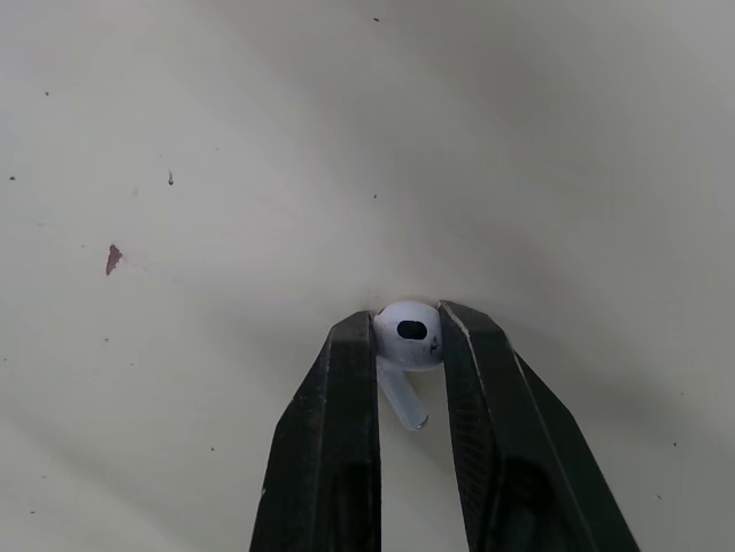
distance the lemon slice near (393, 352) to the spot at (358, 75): No lemon slice in this image.
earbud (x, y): (402, 346)
